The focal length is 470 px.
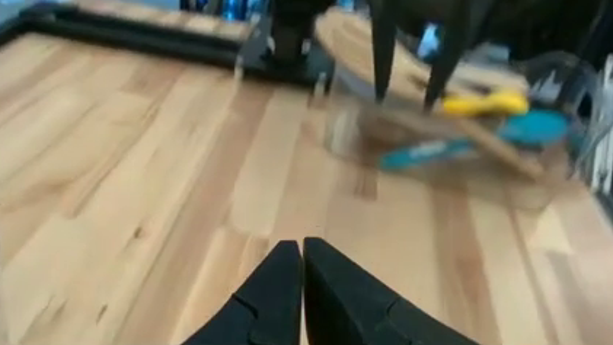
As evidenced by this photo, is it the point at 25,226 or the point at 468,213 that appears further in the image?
the point at 468,213

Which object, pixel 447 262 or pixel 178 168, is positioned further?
pixel 178 168

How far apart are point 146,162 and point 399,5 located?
29.1 centimetres

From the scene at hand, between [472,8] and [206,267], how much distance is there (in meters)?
0.244

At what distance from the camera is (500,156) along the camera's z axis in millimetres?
510

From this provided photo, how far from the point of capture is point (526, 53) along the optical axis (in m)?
0.590

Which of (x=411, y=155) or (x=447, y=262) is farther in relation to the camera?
(x=411, y=155)

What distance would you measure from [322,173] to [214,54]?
0.859 ft

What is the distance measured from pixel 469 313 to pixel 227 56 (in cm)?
43.5

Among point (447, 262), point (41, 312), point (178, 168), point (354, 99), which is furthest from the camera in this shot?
point (354, 99)

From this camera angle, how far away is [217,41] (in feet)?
2.185

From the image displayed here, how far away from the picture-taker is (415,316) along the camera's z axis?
7.0 centimetres

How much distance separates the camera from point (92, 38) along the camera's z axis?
62.6 cm

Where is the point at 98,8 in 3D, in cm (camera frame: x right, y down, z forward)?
(-32.6, -25.8, 71.1)

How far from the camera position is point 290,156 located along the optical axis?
1.598 feet

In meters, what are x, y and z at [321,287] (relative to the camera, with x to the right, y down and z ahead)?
(0.002, 0.020, 0.084)

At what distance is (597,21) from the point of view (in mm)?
546

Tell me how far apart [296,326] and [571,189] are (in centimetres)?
53.8

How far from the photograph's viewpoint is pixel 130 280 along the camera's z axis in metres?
0.324

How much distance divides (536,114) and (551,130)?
0.024 meters

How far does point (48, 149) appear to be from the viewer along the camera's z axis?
42.8 cm

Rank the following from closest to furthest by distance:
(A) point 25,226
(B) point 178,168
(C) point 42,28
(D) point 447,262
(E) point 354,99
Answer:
(A) point 25,226
(D) point 447,262
(B) point 178,168
(E) point 354,99
(C) point 42,28

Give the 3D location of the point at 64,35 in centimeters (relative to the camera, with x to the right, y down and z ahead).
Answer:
(-33.6, -19.0, 62.6)
